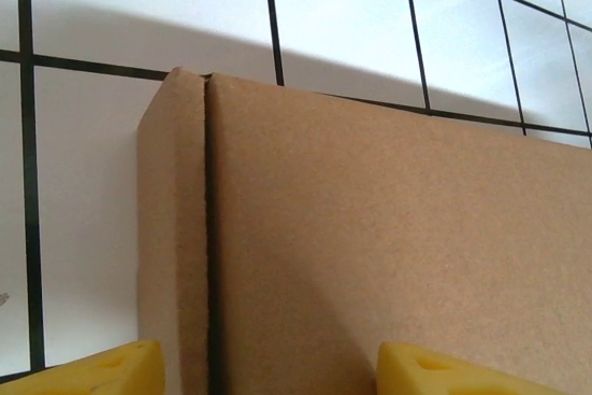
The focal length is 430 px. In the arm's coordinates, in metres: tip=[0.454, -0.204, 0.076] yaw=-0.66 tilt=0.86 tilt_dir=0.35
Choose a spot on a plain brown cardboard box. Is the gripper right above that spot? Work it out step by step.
Plain brown cardboard box: at (374, 225)
Going straight down, the gripper lands at: (269, 361)
Error right in the image ≈ 0.033 m
Error up in the image ≈ 0.034 m
Image right, in the arm's axes = (cos(yaw), sin(yaw)) = (cos(-0.66), sin(-0.66)) = (0.790, -0.613)
Image up, in the arm's axes = (-sin(yaw), cos(yaw)) = (0.613, 0.790)
Move = error right × image right + error up × image up = 0.033 × (0.790, -0.613) + 0.034 × (0.613, 0.790) = (0.047, 0.007) m
Goal = tip + move = (0.454, -0.204) + (0.047, 0.007) = (0.501, -0.197) m
Distance to move = √(0.047² + 0.007²) = 0.048 m
Lined up (within 0.02 m)? 0.048 ≥ 0.02, so no
